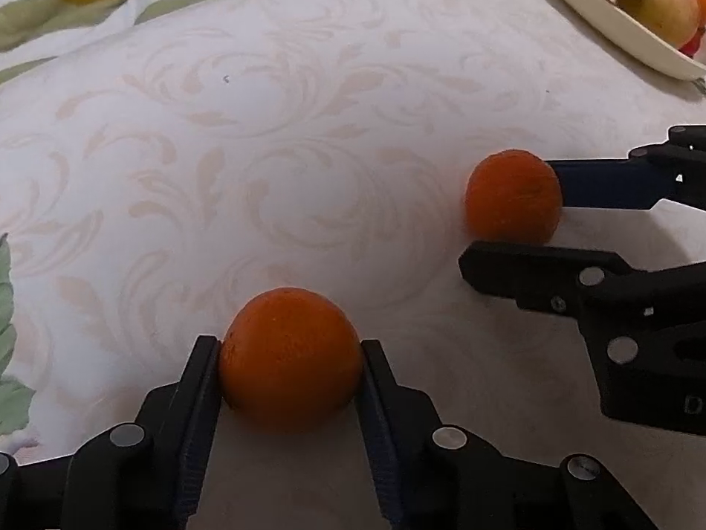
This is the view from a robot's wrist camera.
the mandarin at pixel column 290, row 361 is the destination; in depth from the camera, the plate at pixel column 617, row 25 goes closer
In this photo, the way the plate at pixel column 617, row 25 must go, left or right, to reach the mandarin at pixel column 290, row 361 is left.
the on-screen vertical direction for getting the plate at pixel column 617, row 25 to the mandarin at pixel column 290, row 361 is down
